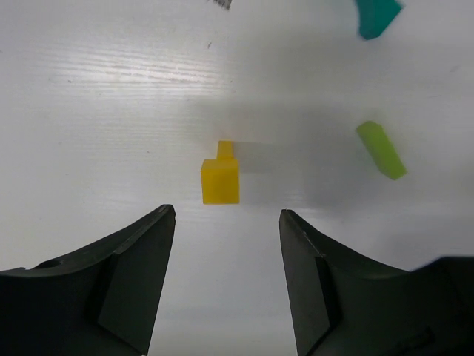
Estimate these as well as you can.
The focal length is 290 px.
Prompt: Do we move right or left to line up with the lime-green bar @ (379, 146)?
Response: Right.

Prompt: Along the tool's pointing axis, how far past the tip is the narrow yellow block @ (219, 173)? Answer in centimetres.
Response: 4.2 centimetres more.

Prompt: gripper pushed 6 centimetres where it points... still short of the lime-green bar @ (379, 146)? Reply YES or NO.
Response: YES

